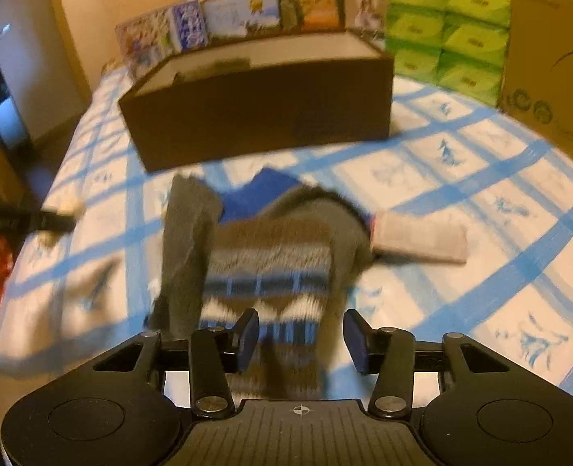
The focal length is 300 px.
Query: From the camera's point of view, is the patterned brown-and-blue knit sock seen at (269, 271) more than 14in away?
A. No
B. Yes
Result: A
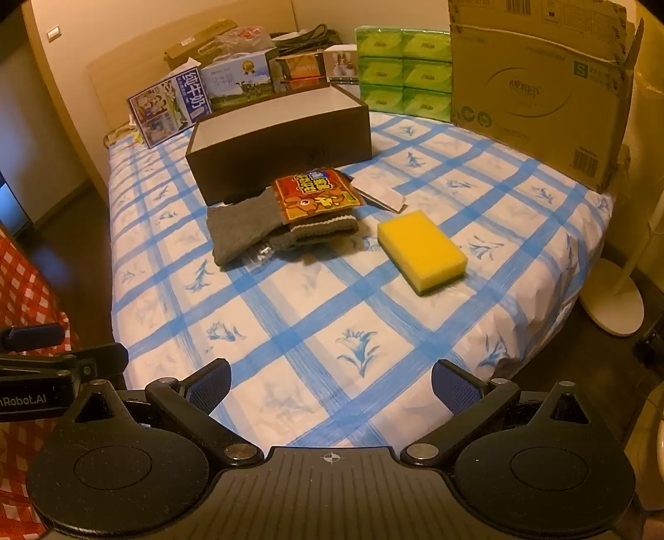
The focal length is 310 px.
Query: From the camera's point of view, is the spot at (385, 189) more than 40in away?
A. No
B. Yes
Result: A
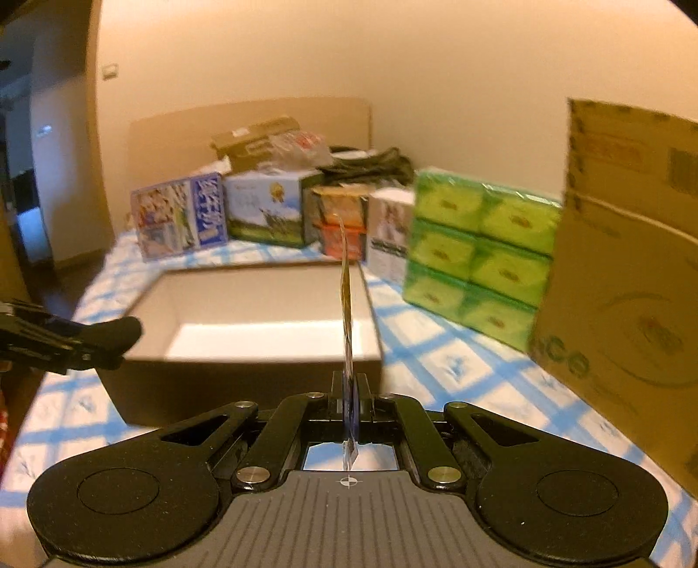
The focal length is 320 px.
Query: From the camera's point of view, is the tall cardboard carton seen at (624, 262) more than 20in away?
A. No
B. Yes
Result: A
